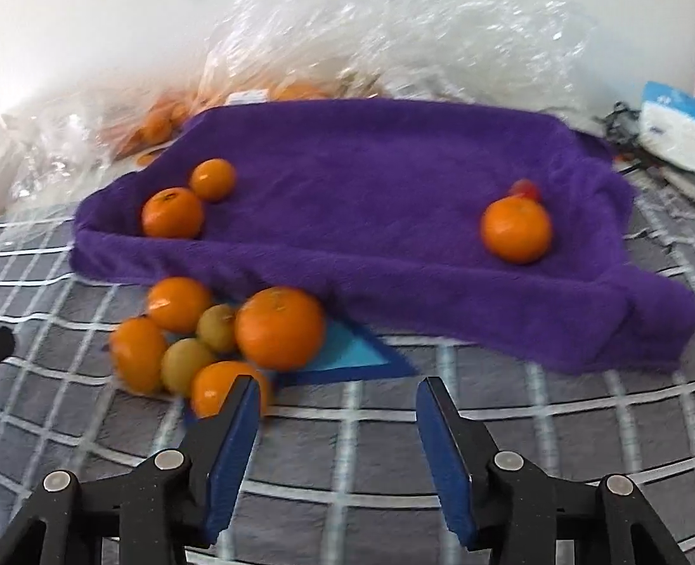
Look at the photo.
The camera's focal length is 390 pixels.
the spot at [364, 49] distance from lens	37.4 centimetres
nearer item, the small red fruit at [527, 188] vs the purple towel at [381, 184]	the small red fruit
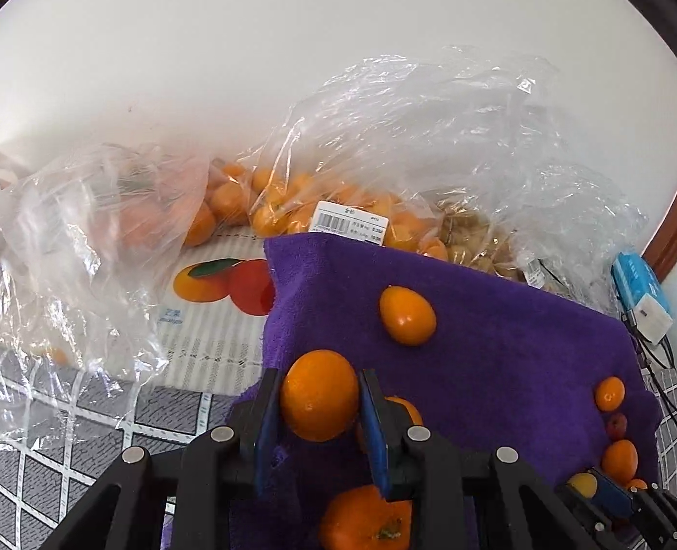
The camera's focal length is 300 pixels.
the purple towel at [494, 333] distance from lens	20.6 centimetres
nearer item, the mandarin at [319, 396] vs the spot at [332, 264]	the mandarin at [319, 396]
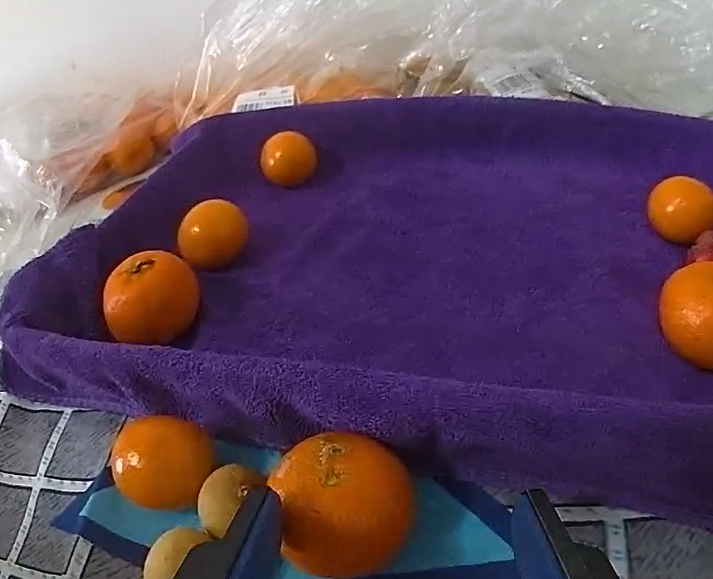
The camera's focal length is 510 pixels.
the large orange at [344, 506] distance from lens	11.3 centimetres
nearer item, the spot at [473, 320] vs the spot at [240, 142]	the spot at [473, 320]
